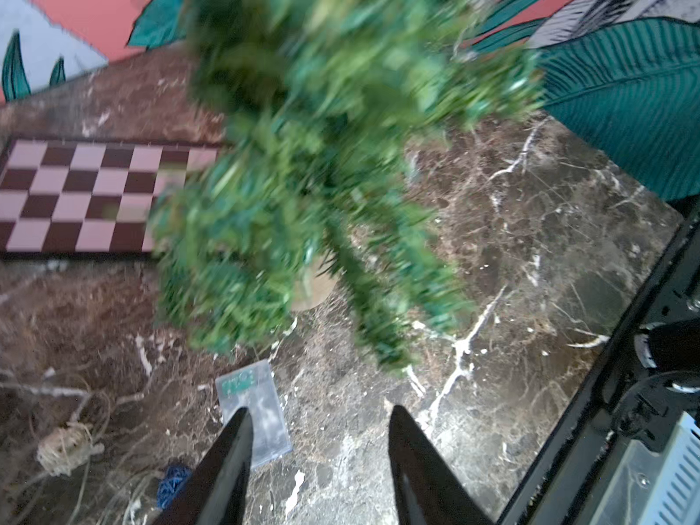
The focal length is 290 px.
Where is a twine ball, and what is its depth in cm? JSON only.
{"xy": [63, 446], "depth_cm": 23.8}
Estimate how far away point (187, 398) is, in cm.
28.1
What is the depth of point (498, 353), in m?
0.33
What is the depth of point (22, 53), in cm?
40.1
